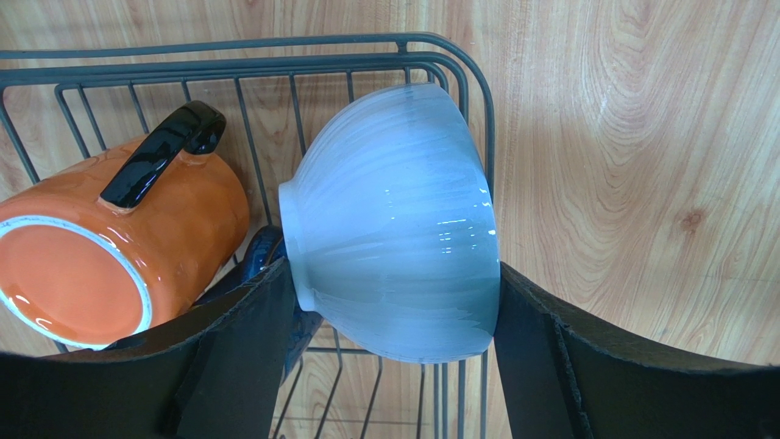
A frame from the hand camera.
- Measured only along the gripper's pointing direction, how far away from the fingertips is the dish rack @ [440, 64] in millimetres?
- About 123 mm
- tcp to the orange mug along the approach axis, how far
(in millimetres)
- About 15 mm
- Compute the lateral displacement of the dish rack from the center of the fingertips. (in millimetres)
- Right 24 mm
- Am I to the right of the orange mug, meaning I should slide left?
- Yes
